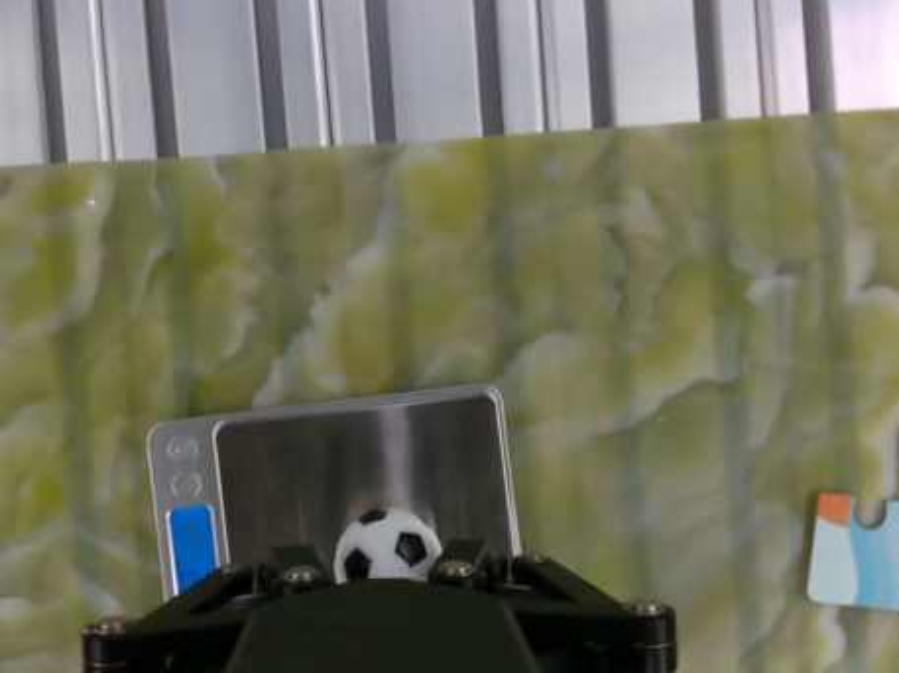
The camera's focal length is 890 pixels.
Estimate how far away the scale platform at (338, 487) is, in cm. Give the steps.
Actual span ≈ 12.6 cm
Edges: (156, 510), (507, 467)
Span in pixels = sqrt((507 - 156)^2 + (510 - 467)^2) = 354 px
Distance from the camera = focal length * actual span / span in pixels = 890 * 12.6 / 354 = 31.7 cm
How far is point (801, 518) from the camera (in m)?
0.329
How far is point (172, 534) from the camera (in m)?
0.316
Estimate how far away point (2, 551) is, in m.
0.326
